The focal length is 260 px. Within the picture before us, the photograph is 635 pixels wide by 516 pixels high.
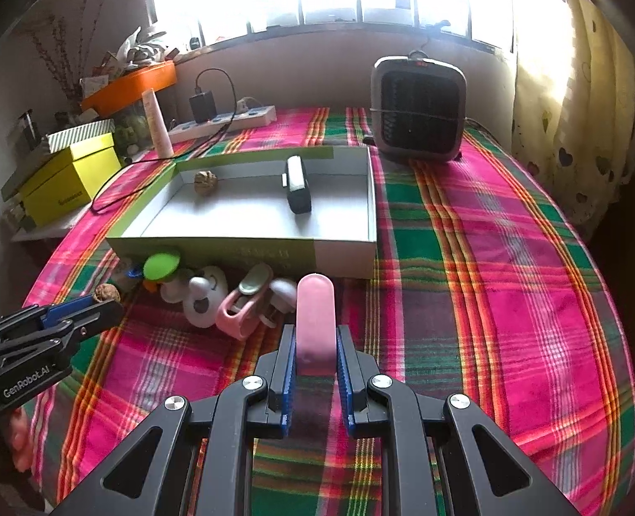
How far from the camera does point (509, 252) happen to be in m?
0.182

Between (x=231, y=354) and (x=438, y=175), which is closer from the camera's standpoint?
(x=231, y=354)

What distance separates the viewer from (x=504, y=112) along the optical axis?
46.4cm

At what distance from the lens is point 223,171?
0.938ft

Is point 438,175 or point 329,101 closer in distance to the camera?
point 438,175

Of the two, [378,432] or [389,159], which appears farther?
[389,159]

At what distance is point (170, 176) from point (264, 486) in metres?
0.326

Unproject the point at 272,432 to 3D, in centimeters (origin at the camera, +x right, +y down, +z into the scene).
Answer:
(-1.4, 5.3, 6.4)

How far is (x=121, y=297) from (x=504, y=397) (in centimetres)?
30.3

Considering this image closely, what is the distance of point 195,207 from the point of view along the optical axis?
259mm

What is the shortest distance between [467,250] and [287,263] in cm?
14.6

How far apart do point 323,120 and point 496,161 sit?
0.318m

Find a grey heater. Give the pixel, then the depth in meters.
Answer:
(419, 109), 0.247 meters

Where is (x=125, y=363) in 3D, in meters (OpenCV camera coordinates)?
(-0.142, 0.076, 0.138)

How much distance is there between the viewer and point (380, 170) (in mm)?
282

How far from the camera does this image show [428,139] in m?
0.267

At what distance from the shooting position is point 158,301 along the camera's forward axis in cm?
17.5

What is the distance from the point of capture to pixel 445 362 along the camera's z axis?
129 mm
